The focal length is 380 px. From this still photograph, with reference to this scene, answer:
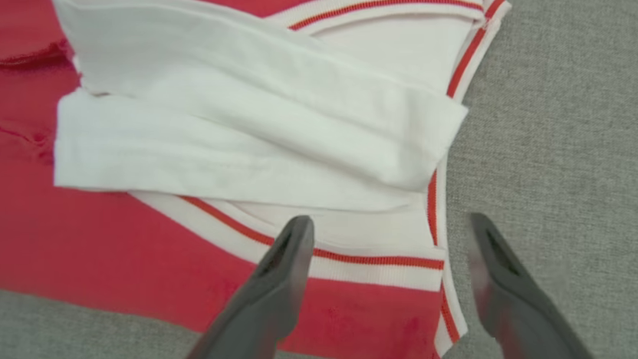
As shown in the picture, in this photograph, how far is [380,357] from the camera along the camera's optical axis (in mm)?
141

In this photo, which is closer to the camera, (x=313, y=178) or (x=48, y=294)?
(x=313, y=178)

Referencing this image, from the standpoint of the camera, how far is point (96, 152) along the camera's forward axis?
0.148 m

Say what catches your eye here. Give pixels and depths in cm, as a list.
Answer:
- folded white sleeve [250,127]: 14.0 cm

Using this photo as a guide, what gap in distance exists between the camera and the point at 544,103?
0.511 ft

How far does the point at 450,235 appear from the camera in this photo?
0.487 feet

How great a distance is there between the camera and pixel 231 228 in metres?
0.149

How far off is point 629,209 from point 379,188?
109 millimetres

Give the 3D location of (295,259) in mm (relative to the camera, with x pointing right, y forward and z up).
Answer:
(-5, 92, -19)

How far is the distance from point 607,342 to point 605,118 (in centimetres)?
9.6

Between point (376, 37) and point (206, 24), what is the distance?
0.065 metres

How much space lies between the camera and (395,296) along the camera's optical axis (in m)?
0.138

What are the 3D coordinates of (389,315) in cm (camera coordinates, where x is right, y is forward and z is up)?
(2.6, 13.9, -5.2)

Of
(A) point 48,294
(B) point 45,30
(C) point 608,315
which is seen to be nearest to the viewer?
(C) point 608,315

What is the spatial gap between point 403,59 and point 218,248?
10.4 cm

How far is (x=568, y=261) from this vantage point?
14.2cm

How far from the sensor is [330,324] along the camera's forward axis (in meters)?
0.144

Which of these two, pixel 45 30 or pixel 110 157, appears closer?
pixel 110 157
